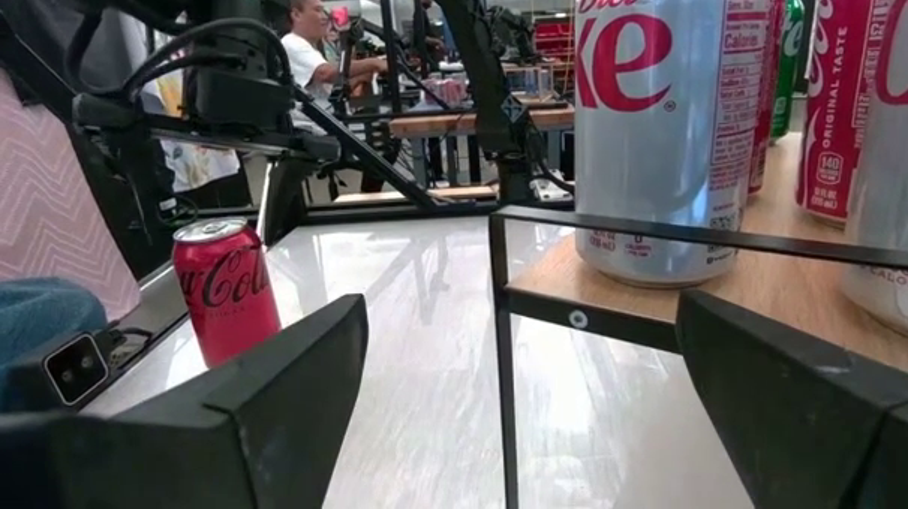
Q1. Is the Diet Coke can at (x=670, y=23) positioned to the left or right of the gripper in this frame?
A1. right

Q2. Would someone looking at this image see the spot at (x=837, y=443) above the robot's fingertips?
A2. no

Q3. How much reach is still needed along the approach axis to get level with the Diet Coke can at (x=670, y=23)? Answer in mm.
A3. 68 mm

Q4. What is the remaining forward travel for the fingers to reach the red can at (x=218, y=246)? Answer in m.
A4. 0.254 m

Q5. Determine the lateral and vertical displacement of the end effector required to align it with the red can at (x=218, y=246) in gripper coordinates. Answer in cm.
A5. left: 21.7 cm / down: 7.9 cm

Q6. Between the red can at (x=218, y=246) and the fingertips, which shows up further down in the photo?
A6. the fingertips

